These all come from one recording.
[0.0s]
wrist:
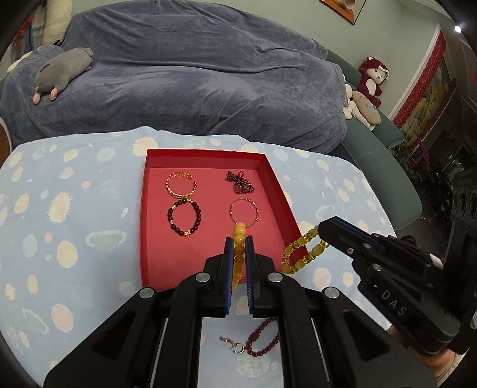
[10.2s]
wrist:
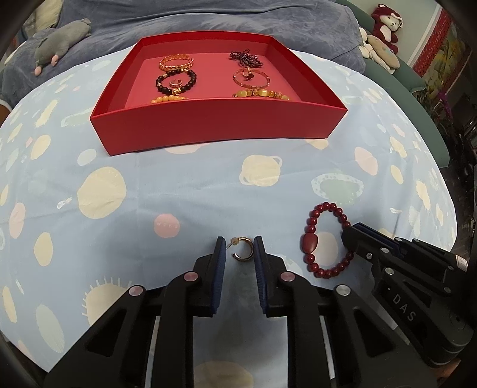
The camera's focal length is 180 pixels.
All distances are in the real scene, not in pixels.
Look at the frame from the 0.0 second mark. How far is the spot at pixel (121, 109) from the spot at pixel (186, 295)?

~84.7 cm

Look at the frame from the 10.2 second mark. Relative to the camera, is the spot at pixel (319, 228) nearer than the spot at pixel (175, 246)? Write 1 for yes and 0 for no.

0

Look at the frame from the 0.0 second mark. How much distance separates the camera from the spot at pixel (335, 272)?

~31.1 cm

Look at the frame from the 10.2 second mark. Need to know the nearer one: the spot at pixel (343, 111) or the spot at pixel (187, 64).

the spot at pixel (343, 111)

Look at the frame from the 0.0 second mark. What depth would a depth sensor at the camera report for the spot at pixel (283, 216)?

~32.8 cm

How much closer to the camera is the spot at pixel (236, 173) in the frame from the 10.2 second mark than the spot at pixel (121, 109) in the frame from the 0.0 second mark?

46.6 cm

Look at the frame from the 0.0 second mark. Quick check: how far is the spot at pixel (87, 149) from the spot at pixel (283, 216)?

~45.2 cm

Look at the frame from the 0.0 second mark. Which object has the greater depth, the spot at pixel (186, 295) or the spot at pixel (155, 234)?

the spot at pixel (155, 234)

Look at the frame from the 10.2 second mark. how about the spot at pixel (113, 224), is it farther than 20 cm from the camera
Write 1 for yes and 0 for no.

0

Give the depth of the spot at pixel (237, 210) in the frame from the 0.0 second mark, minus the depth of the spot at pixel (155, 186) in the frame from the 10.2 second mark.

19.7 cm

